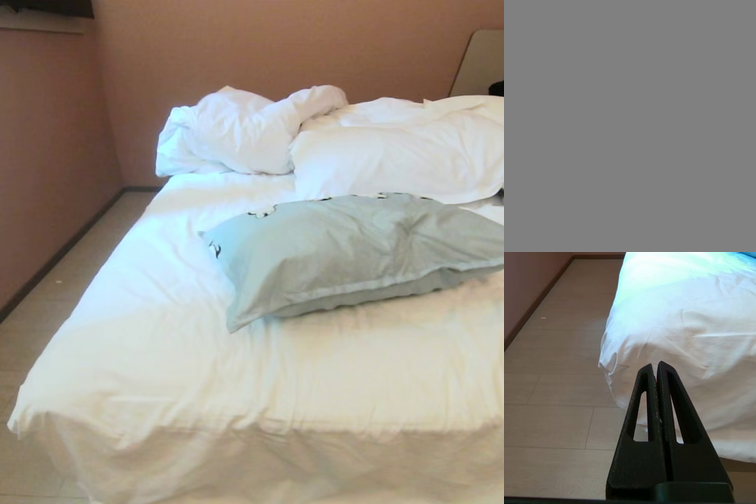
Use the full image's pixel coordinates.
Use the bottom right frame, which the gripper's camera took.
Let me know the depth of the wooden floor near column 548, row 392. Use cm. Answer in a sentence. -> The wooden floor near column 548, row 392 has a depth from the camera of 105.9 cm.
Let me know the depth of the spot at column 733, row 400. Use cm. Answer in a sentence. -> The spot at column 733, row 400 has a depth from the camera of 42.3 cm.
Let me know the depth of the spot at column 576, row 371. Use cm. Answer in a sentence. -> The spot at column 576, row 371 has a depth from the camera of 116.0 cm.
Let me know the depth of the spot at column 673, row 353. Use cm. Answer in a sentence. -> The spot at column 673, row 353 has a depth from the camera of 38.4 cm.
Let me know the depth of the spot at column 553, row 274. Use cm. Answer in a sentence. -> The spot at column 553, row 274 has a depth from the camera of 198.1 cm.
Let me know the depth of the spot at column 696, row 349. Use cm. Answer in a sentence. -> The spot at column 696, row 349 has a depth from the camera of 38.7 cm.
